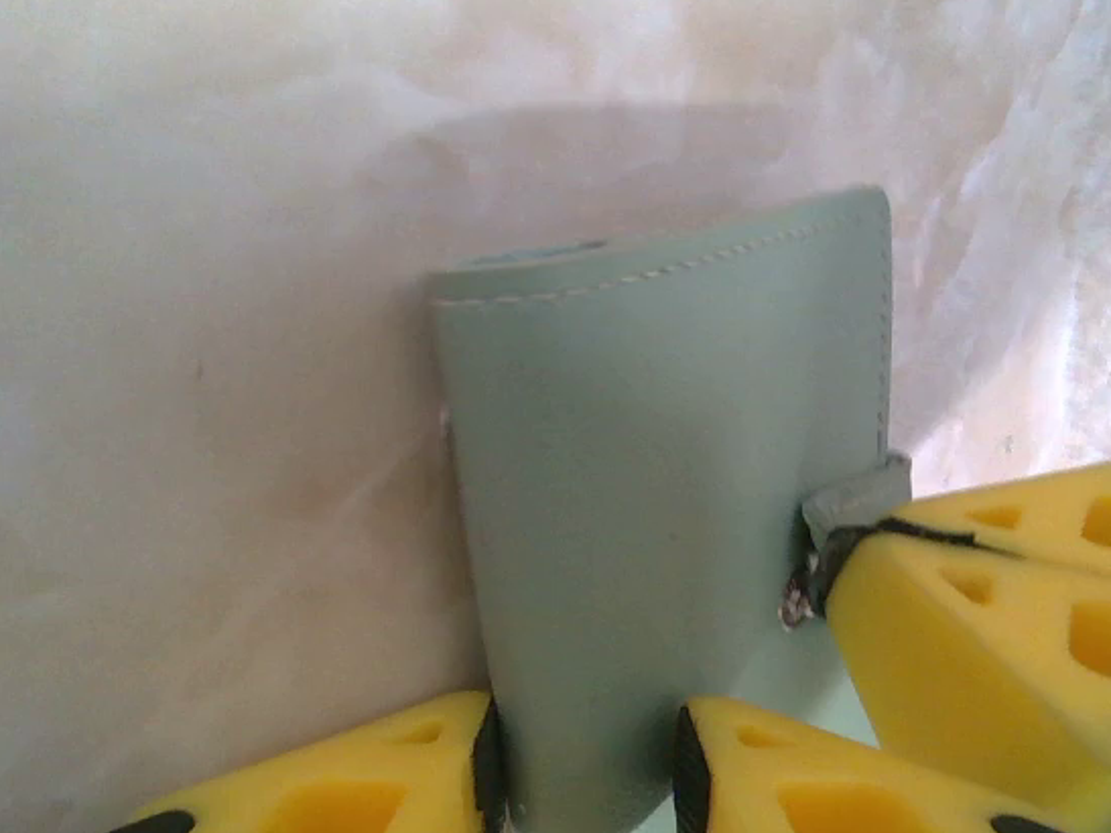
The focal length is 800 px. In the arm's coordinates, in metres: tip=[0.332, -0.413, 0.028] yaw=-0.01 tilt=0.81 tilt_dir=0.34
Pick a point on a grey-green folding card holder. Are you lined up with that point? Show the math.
Grey-green folding card holder: pixel (655, 393)
Where the gripper would land, going straight down: (592, 731)
Gap right in the image ≈ 0.001 m
Gap up in the image ≈ 0.041 m
Image right, in the arm's axes = (cos(yaw), sin(yaw)) = (cos(-0.01), sin(-0.01)) = (1.000, -0.010)
Image up, in the arm's axes = (-sin(yaw), cos(yaw)) = (0.010, 1.000)
Move = gap right · image right + gap up · image up = 0.001 · (1.000, -0.010) + 0.041 · (0.010, 1.000) = (0.001, 0.041) m
Goal = tip + move = (0.332, -0.413) + (0.001, 0.041) = (0.333, -0.372) m
Distance to move = √(0.001² + 0.041²) = 0.041 m
Lined up (within 0.02 m)? 0.041 ≥ 0.02, so no
